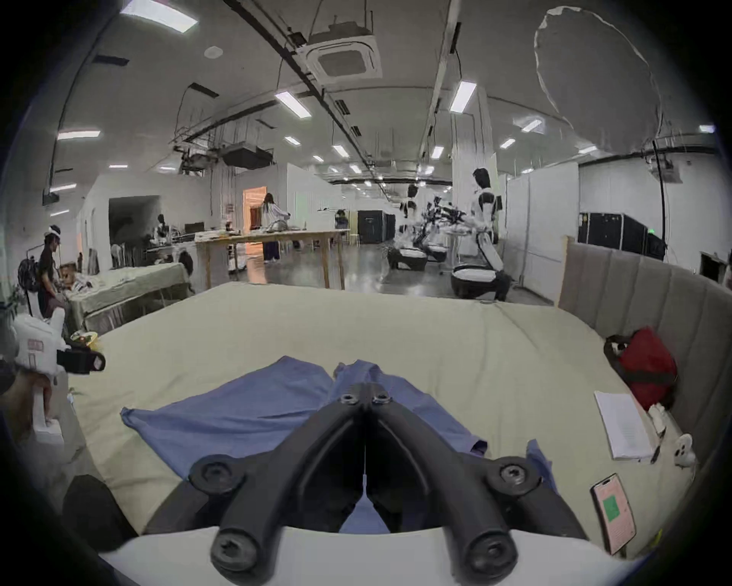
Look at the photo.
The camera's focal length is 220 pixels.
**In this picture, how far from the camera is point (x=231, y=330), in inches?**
25.2 in or so.

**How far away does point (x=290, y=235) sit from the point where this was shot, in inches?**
Depth: 70.9 in.

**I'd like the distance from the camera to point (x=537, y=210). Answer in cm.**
Its depth is about 221.0 cm.

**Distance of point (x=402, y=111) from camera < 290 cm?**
No

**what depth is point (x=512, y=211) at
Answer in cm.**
290.7 cm, roughly.

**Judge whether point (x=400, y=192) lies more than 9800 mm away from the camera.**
No

